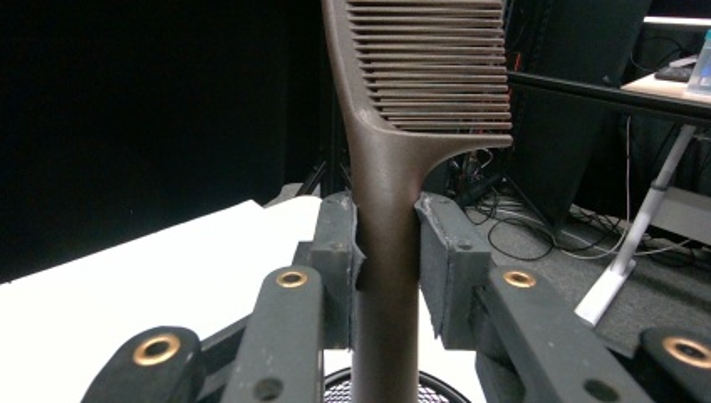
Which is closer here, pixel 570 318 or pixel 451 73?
pixel 570 318

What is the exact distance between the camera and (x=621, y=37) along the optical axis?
1106mm

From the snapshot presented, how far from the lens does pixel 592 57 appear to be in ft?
4.038

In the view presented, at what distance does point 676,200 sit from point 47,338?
5.153 feet

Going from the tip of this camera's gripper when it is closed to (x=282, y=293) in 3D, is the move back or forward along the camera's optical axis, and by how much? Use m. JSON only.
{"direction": "back", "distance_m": 0.045}

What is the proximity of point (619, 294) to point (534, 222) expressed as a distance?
48.2 cm

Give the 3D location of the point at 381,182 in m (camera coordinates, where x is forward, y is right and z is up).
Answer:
(0.098, 0.007, 0.005)

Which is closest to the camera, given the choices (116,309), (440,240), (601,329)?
(440,240)

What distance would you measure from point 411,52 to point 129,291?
0.334 metres

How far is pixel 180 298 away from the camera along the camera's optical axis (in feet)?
1.056

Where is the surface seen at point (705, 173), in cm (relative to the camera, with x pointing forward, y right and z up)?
(139.2, 134.5, 10.4)

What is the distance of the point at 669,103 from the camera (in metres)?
0.691

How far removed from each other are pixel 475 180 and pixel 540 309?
1833 millimetres

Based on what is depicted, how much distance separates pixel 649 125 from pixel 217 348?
177.1 centimetres

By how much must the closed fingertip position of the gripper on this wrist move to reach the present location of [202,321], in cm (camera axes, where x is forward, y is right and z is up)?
(18.8, -13.5, -9.3)

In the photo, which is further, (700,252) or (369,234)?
(700,252)

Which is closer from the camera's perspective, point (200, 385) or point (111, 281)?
point (200, 385)

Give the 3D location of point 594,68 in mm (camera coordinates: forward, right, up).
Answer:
(1218, 807, 447)

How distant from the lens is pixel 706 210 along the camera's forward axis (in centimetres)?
113.4

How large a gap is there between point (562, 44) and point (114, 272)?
162.2 cm

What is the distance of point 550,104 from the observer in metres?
1.485

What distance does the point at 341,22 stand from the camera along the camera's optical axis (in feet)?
0.343

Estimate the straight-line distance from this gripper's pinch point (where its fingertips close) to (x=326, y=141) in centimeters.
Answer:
135.3

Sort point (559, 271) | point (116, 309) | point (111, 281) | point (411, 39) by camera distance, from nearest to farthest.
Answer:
point (411, 39), point (116, 309), point (111, 281), point (559, 271)

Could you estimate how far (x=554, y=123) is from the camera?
1467mm

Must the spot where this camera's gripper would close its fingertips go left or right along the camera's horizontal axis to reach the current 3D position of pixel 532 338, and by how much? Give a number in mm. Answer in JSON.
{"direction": "right", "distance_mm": 18}

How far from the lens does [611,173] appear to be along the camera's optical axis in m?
1.523
